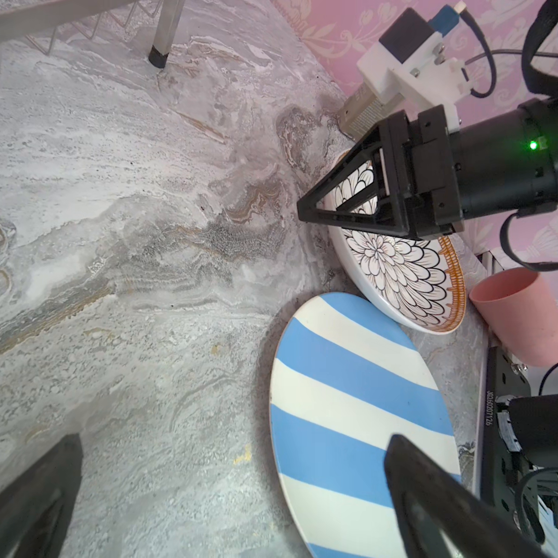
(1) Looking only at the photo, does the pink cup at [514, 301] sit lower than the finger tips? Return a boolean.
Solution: False.
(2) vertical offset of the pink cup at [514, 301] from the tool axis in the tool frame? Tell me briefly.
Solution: It's 11.2 centimeters down in the gripper's frame.
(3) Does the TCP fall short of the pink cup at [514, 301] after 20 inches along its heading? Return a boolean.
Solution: False
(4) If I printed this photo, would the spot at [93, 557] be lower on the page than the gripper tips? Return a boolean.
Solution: True.
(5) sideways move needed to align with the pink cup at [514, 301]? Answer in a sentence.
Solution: The lateral shift required before the jaws line up with the pink cup at [514, 301] is 34.6 centimeters to the right.
